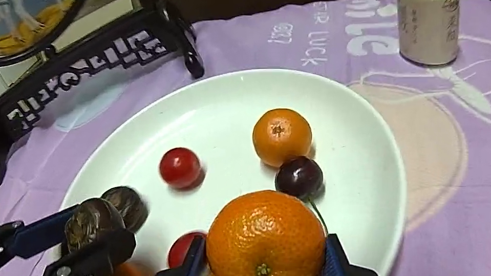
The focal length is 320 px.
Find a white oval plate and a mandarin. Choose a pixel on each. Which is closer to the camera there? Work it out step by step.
White oval plate: at (210, 116), depth: about 28.2 cm
Mandarin: at (264, 241), depth: about 10.1 cm
Compare the depths: 10.1 < 28.2
Closer to the camera: mandarin
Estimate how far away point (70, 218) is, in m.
0.152
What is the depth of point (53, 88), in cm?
38.9
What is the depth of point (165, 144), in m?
0.278
